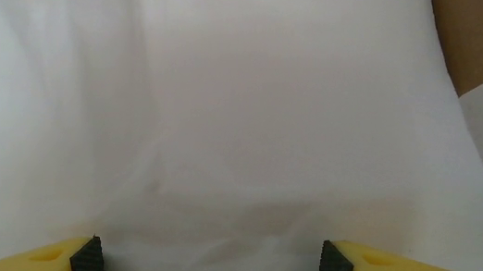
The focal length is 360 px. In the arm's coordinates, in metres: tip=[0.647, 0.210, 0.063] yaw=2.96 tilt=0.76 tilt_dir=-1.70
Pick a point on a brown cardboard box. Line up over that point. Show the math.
Brown cardboard box: at (467, 7)
Going straight down, the gripper lands at: (211, 256)
Error right in the picture ≈ 0.070 m
Error up in the picture ≈ 0.065 m
Picture right, in the arm's axes = (cos(yaw), sin(yaw)) = (cos(2.96), sin(2.96)) = (-0.984, 0.181)
Picture up, in the arm's axes = (-sin(yaw), cos(yaw)) = (-0.181, -0.984)
Move = error right · picture right + error up · picture up = 0.070 · (-0.984, 0.181) + 0.065 · (-0.181, -0.984) = (-0.081, -0.051) m
New position = tip + move = (0.647, 0.210) + (-0.081, -0.051) = (0.566, 0.159) m
Distance to move = √((-0.081)² + (-0.051)²) = 0.096 m
Lined up to begin with (within 0.02 m)? 0.096 ≥ 0.02, so no
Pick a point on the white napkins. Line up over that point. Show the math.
White napkins: at (217, 90)
Going straight down, the gripper lands at: (211, 256)
Error right in the picture ≈ 0.001 m
Error up in the picture ≈ 0.044 m
Picture right, in the arm's axes = (cos(yaw), sin(yaw)) = (cos(2.96), sin(2.96)) = (-0.984, 0.181)
Picture up, in the arm's axes = (-sin(yaw), cos(yaw)) = (-0.181, -0.984)
Move = error right · picture right + error up · picture up = 0.001 · (-0.984, 0.181) + 0.044 · (-0.181, -0.984) = (-0.009, -0.043) m
New position = tip + move = (0.647, 0.210) + (-0.009, -0.043) = (0.638, 0.167) m
Distance to move = √((-0.009)² + (-0.043)²) = 0.044 m
Lined up to begin with (within 0.02 m)? 0.044 ≥ 0.02, so no
